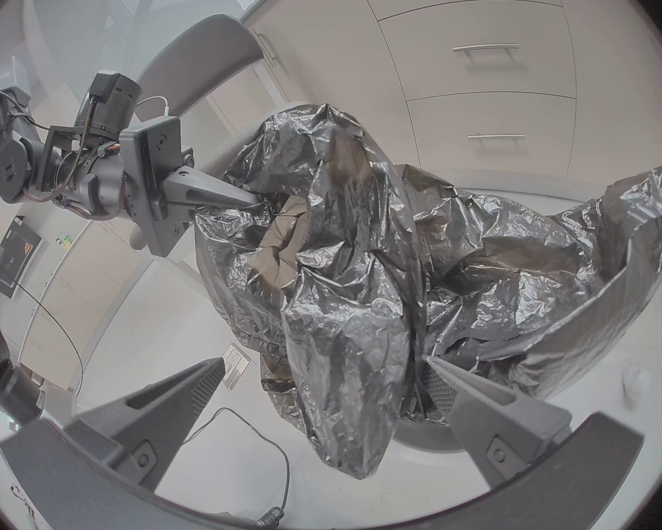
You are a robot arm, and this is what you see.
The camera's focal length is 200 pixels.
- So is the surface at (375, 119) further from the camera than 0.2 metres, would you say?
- Yes
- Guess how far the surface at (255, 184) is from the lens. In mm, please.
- 131 millimetres
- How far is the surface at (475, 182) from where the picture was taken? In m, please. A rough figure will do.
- 0.57 metres
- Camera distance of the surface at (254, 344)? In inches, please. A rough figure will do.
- 6 inches
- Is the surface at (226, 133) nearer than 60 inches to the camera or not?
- Yes
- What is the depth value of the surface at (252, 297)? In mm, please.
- 114 millimetres
